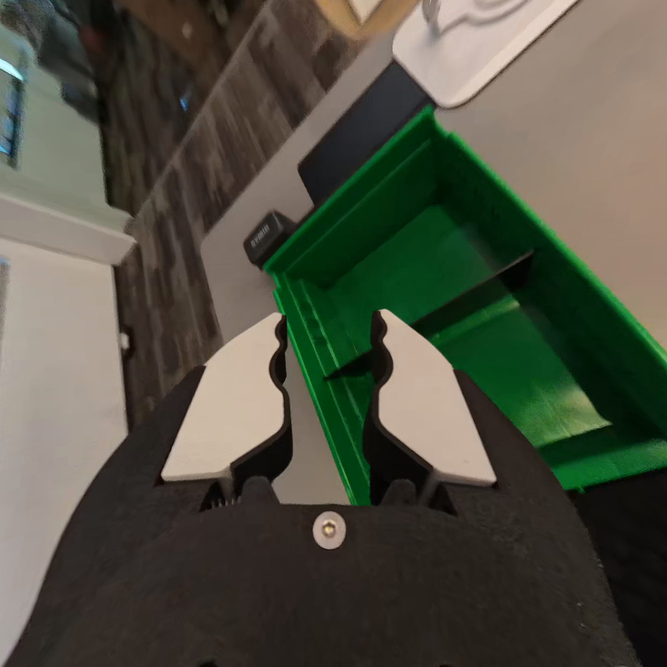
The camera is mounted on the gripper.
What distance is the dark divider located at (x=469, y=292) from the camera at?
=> 22.2 cm
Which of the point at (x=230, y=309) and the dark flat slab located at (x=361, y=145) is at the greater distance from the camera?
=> the point at (x=230, y=309)
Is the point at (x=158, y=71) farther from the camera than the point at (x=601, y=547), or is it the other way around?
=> the point at (x=158, y=71)
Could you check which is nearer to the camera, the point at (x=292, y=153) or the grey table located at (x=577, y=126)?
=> the grey table located at (x=577, y=126)
